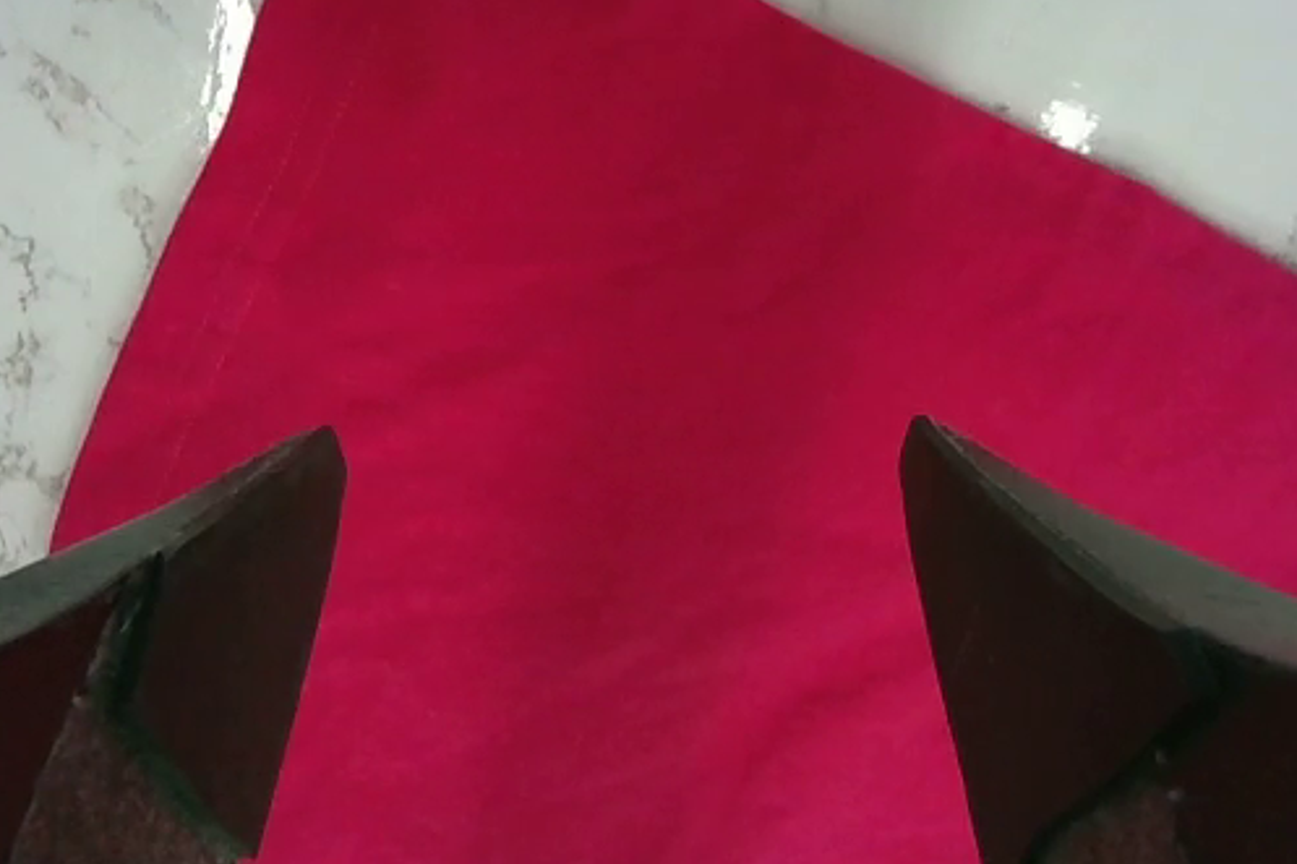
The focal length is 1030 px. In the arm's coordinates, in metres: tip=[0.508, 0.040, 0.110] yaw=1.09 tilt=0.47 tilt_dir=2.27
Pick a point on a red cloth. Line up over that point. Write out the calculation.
Red cloth: pixel (622, 259)
Where the gripper would land: (543, 222)
Offset right in the image ≈ 0.018 m
Offset up in the image ≈ -0.011 m
Image right, in the arm's axes = (cos(yaw), sin(yaw)) = (cos(1.09), sin(1.09)) = (0.462, 0.887)
Image up, in the arm's axes = (-sin(yaw), cos(yaw)) = (-0.887, 0.462)
Move = offset right · image right + offset up · image up = 0.018 · (0.462, 0.887) + (-0.011) · (-0.887, 0.462) = (0.018, 0.011) m
New position = tip + move = (0.508, 0.040) + (0.018, 0.011) = (0.526, 0.051) m
Distance to move = √(0.018² + 0.011²) = 0.021 m
Lined up already (within 0.02 m)? 0.021 ≥ 0.02, so no
